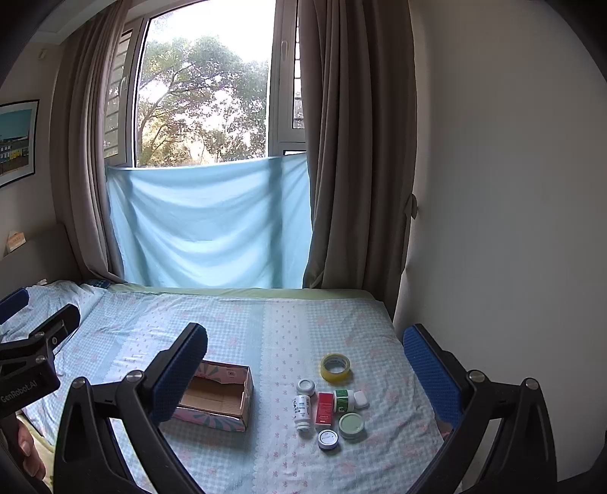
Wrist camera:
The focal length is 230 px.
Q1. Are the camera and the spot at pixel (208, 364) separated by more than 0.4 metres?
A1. yes

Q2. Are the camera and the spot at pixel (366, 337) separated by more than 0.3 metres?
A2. yes

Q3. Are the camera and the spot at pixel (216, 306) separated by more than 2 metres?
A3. no

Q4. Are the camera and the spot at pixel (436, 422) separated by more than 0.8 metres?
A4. no

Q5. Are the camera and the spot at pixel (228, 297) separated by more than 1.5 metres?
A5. no

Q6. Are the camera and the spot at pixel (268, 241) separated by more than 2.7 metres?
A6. no

